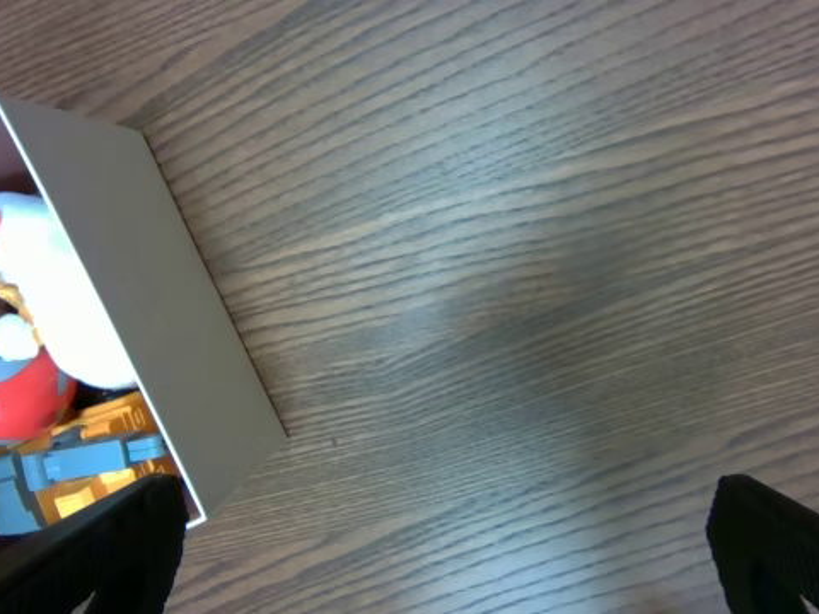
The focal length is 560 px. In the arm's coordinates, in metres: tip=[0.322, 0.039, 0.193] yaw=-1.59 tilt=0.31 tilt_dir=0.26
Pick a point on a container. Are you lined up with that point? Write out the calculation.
Container: pixel (154, 292)
Going straight down, the gripper lands at: (473, 319)
Offset right in the picture ≈ -0.145 m
Offset up in the picture ≈ 0.018 m
Picture right, in the arm's axes = (cos(yaw), sin(yaw)) = (cos(-1.59), sin(-1.59)) = (-0.019, -1.000)
Picture up, in the arm's axes = (-sin(yaw), cos(yaw)) = (1.000, -0.019)
Move = offset right · picture right + offset up · picture up = -0.145 · (-0.019, -1.000) + 0.018 · (1.000, -0.019) = (0.021, 0.145) m
New position = tip + move = (0.322, 0.039) + (0.021, 0.145) = (0.343, 0.184) m
Distance to move = √(0.021² + 0.145²) = 0.147 m
Lined up (within 0.02 m)? 0.147 ≥ 0.02, so no
